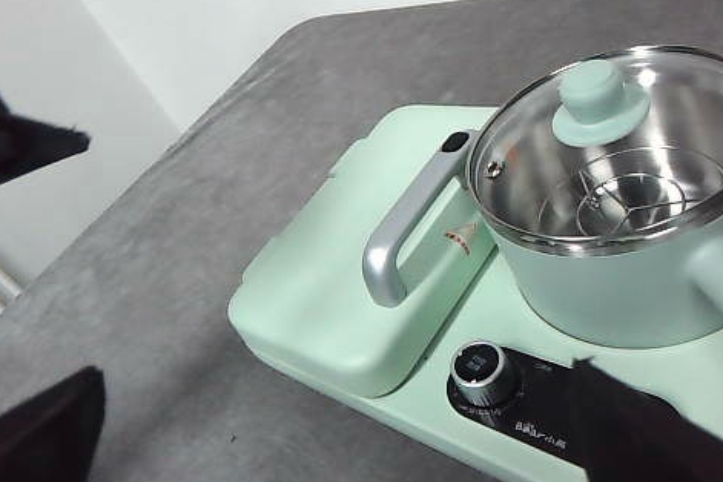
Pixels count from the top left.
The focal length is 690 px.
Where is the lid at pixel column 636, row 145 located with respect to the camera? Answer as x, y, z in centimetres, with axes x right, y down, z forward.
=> [15.7, -3.9, 36.3]
